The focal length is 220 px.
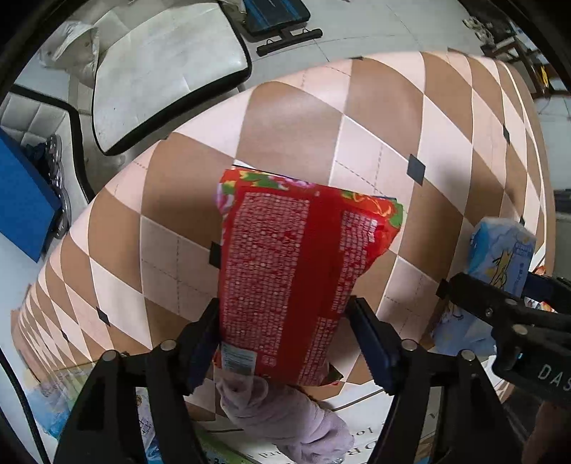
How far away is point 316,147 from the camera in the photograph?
0.321ft

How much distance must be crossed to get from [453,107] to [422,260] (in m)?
0.10

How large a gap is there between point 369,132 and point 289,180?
50 mm

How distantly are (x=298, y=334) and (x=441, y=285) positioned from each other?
0.328 ft

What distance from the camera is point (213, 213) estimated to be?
0.10 meters

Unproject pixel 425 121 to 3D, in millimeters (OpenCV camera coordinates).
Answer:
(79, -64, 95)

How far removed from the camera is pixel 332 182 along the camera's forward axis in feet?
0.33

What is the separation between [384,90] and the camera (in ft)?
0.30

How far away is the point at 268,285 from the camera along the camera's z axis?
86 millimetres

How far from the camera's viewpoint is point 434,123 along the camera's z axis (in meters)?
0.10

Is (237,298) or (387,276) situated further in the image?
(387,276)

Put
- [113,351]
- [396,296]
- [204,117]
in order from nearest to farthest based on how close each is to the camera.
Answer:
[113,351] < [204,117] < [396,296]

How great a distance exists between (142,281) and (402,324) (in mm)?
163

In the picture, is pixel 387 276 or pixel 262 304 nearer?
pixel 262 304

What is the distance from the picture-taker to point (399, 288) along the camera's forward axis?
0.11m

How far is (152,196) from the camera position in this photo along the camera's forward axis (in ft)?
0.32

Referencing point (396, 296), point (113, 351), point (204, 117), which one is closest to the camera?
point (113, 351)

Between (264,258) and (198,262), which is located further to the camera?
(198,262)

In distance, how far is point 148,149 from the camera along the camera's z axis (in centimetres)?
9.5

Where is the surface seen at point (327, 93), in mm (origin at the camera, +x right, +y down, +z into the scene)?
(20, -69, 92)

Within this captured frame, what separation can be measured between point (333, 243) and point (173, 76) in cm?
51.3

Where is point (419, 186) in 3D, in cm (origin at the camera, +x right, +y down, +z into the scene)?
(7.3, -2.5, 10.2)

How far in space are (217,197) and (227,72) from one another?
0.43m
